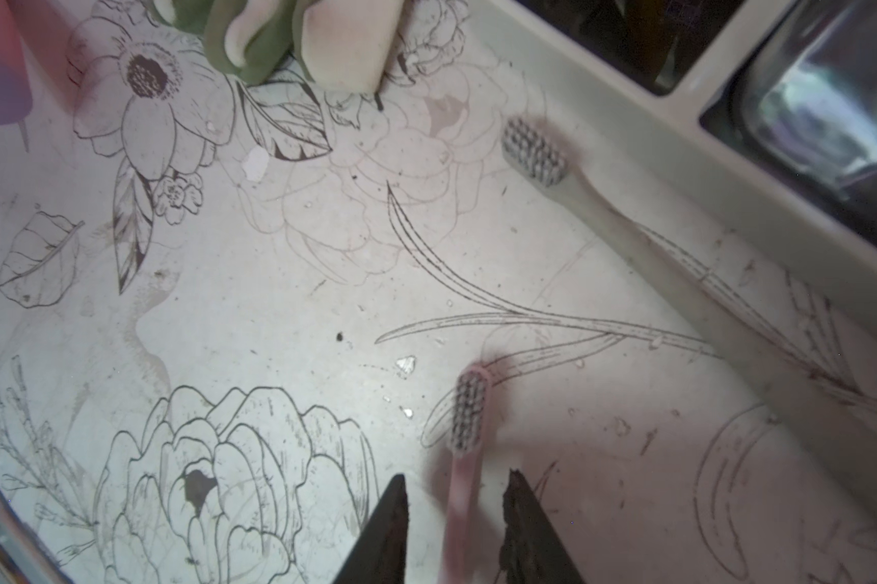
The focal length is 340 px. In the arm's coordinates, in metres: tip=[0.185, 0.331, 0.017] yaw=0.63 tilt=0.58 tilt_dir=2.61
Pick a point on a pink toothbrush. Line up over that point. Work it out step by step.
Pink toothbrush: pixel (462, 487)
Spot straight below the gripper: (463, 486)
Error right in the image ~ 0.000 m
Error up in the image ~ 0.000 m
Image right, in the arm's axes = (cos(yaw), sin(yaw)) = (cos(0.63), sin(0.63)) = (0.808, 0.589)
Image up, in the arm's axes = (-sin(yaw), cos(yaw)) = (-0.589, 0.808)
Move = error right * image right + error up * image up = 0.000 * (0.808, 0.589) + 0.000 * (-0.589, 0.808) = (0.000, 0.000) m
Target = tip + move = (0.185, 0.331) + (0.000, 0.000) = (0.185, 0.331) m
Length of the move = sqrt(0.000**2 + 0.000**2) = 0.000 m
Lined up before the move (within 0.02 m)? 0.000 < 0.02, so yes
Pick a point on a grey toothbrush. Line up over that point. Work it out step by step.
Grey toothbrush: pixel (650, 263)
Spot straight below the gripper: (463, 486)
Error right in the image ~ 0.051 m
Error up in the image ~ 0.060 m
Image right, in the arm's axes = (cos(yaw), sin(yaw)) = (cos(0.63), sin(0.63)) = (0.808, 0.589)
Image up, in the arm's axes = (-sin(yaw), cos(yaw)) = (-0.589, 0.808)
Move = error right * image right + error up * image up = 0.051 * (0.808, 0.589) + 0.060 * (-0.589, 0.808) = (0.006, 0.079) m
Target = tip + move = (0.185, 0.331) + (0.006, 0.079) = (0.191, 0.410) m
Length of the move = sqrt(0.006**2 + 0.079**2) = 0.079 m
Lined up before the move (within 0.02 m)? 0.079 >= 0.02, so no
